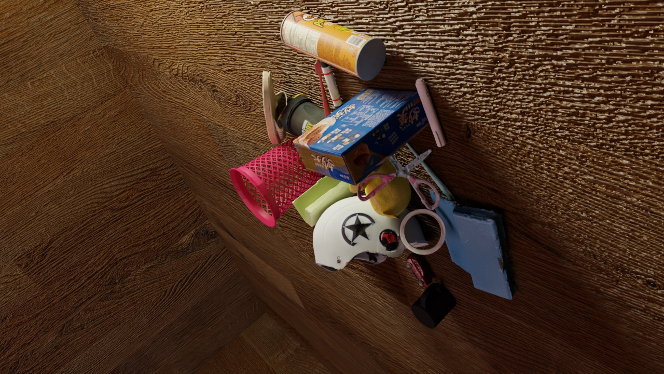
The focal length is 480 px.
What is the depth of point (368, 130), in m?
0.843
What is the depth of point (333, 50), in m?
0.861
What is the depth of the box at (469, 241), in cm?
97.7
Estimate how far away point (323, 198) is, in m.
1.129
